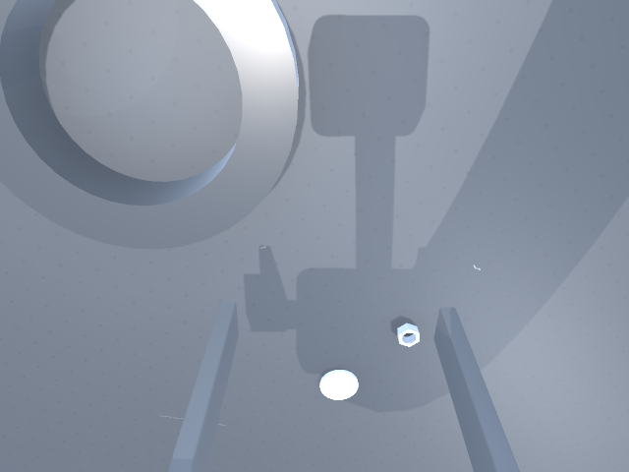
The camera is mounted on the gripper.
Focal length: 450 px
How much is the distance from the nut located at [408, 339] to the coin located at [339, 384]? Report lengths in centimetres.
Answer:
4.5
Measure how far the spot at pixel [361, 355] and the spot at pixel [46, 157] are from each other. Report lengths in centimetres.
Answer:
16.4
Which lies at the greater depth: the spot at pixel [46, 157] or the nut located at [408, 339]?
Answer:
nut located at [408, 339]
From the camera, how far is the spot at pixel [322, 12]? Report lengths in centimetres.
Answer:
15.8
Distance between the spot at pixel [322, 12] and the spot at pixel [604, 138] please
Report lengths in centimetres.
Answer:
12.1
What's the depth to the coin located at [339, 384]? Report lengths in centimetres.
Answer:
23.8
